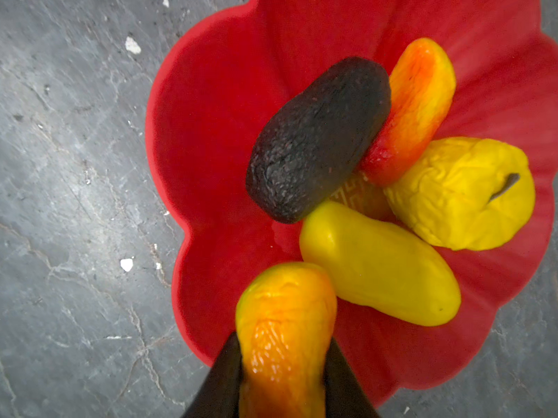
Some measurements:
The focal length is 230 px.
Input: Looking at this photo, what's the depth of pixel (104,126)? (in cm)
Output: ~12.9 centimetres
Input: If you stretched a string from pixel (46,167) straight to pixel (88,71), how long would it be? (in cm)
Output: ~5.2 centimetres
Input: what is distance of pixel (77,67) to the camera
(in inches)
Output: ~4.8 inches
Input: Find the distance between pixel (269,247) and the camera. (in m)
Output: ~0.150 metres
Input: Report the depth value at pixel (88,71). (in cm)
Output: ~12.3 centimetres
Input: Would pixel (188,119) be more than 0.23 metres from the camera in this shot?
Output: no
